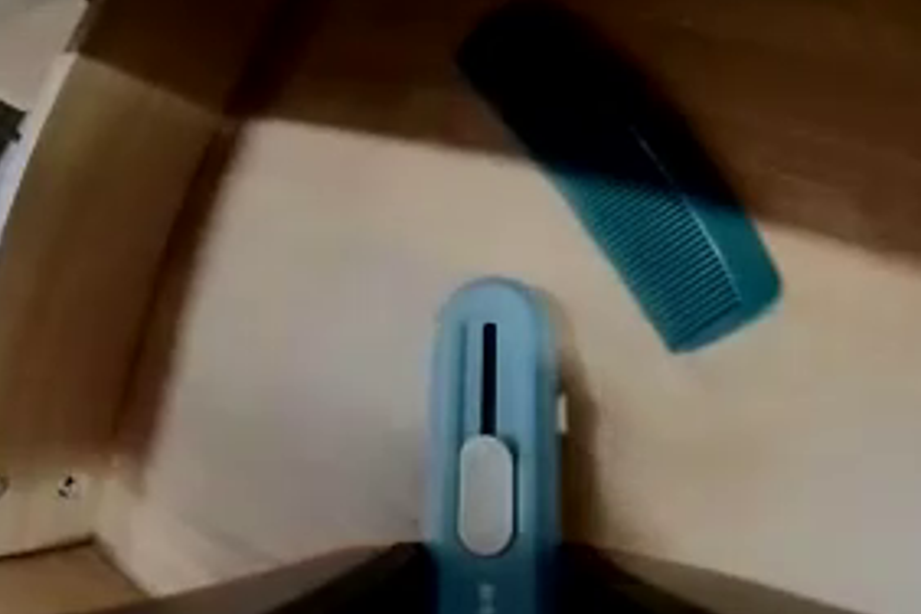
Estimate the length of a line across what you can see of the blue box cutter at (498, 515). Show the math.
True size ≈ 2.9 cm
Edge pixels: (425, 514), (556, 517)
Apparent size = √((556 - 425)² + (517 - 514)²) = 131 px
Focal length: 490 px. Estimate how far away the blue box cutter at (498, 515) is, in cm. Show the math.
Depth = focal length × true size / apparent size = 490 × 2.9 / 131 = 10.8 cm
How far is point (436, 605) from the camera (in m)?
0.10
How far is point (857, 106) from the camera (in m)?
0.11
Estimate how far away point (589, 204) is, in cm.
11.9
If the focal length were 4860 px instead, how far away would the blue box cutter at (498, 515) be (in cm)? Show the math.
Depth = focal length × true size / apparent size = 4860 × 2.9 / 131 = 107.6 cm
